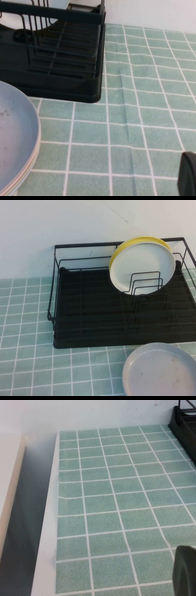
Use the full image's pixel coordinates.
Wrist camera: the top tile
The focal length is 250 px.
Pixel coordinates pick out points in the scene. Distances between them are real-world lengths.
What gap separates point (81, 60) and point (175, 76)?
0.586ft

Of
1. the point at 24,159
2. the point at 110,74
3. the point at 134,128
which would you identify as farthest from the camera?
the point at 110,74

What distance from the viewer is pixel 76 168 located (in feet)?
0.923

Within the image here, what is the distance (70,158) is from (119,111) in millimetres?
109

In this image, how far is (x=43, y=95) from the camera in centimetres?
36.4

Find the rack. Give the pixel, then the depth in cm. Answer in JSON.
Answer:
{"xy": [51, 61], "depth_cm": 42.4}

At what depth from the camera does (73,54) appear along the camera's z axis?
0.442 metres

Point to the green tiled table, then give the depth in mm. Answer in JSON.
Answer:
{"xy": [153, 90], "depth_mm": 420}

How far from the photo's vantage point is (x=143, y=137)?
33.0 cm

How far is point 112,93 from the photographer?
1.300ft

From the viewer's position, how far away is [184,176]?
10.7 centimetres

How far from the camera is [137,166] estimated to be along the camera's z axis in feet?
0.964

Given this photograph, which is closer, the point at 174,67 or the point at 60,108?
the point at 60,108

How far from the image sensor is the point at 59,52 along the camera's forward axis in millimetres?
443

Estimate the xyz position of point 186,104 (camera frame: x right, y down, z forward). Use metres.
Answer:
(0.143, 0.011, 0.400)

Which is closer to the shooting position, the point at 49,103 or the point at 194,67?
the point at 49,103

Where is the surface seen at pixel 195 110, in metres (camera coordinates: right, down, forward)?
(0.154, 0.020, 0.391)

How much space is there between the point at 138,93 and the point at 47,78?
0.149m

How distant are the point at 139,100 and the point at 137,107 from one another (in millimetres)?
18
